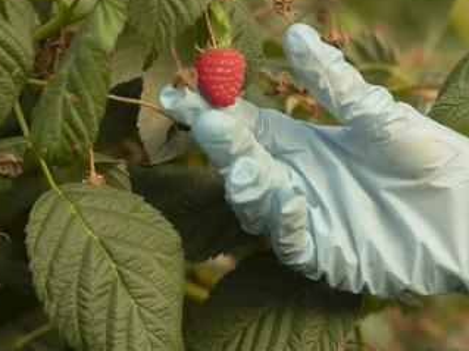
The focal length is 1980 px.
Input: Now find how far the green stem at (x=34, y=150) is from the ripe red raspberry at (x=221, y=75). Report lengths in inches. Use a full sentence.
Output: The real-world distance between the ripe red raspberry at (x=221, y=75) and the green stem at (x=34, y=150) is approximately 2.9 in.
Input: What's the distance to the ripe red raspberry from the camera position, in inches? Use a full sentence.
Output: Along the camera's viewing axis, the ripe red raspberry is 28.6 in out.
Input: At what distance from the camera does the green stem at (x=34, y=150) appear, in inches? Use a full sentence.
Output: The picture puts the green stem at (x=34, y=150) at a depth of 28.3 in.
